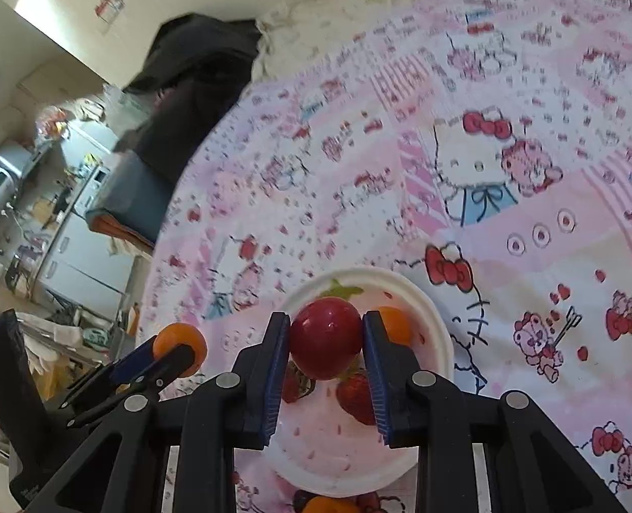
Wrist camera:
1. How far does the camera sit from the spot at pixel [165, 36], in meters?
0.968 m
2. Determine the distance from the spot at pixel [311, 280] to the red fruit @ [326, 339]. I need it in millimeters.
179 mm
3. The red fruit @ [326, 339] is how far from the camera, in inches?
4.7 in
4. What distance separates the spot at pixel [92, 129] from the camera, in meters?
2.276 m
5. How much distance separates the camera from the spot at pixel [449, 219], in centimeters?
23.6 cm
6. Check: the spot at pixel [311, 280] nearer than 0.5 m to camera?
yes
